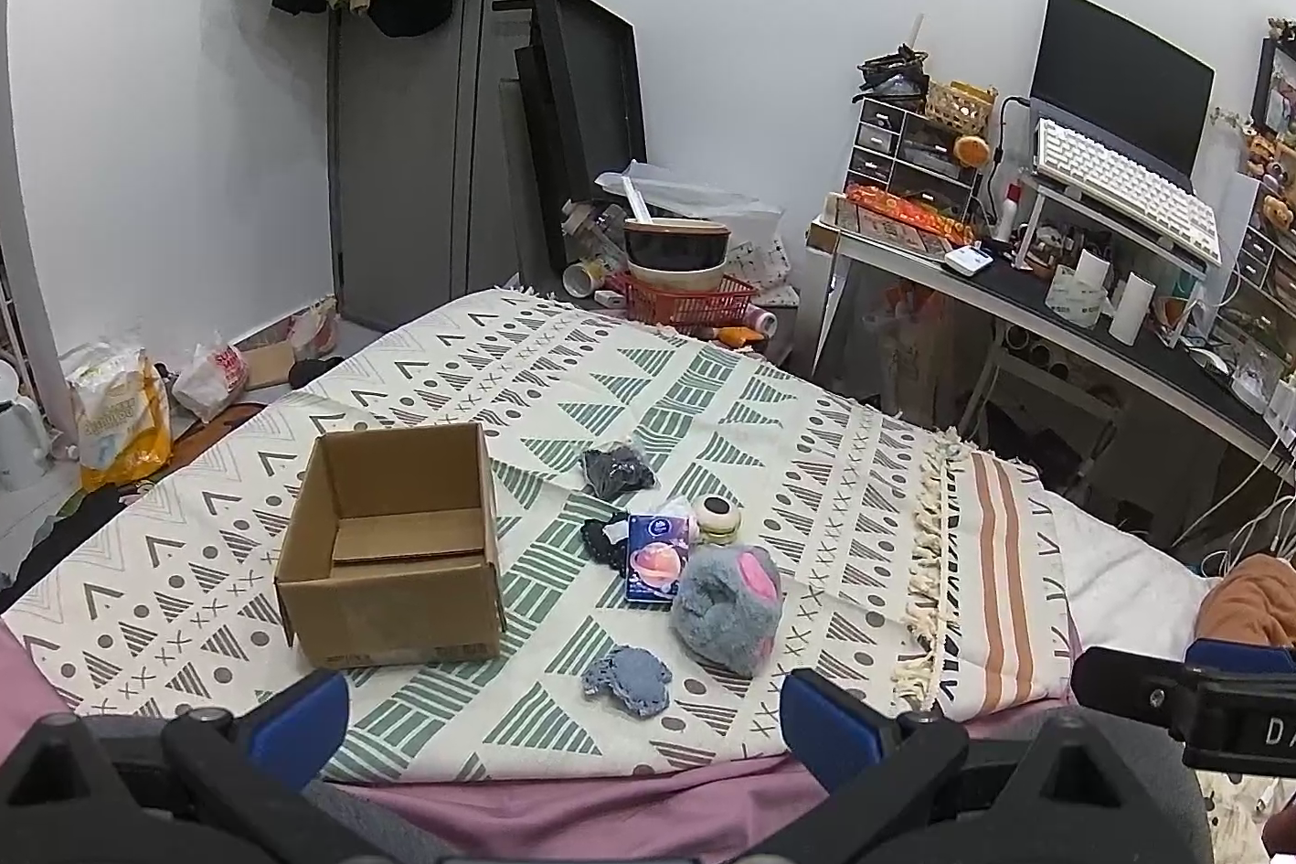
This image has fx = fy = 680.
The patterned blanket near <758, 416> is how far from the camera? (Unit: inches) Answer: Looks like 31 inches.
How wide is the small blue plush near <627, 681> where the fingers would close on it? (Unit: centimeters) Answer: About 6 centimeters, judging by the image.
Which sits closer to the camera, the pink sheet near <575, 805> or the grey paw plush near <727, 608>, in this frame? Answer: The pink sheet is the nearer one.
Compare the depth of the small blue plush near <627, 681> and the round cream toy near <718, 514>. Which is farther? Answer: My answer is the round cream toy.
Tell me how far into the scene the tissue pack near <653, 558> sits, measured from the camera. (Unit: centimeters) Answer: Roughly 56 centimeters.
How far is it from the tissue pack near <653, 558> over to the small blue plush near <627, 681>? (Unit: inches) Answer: 5 inches
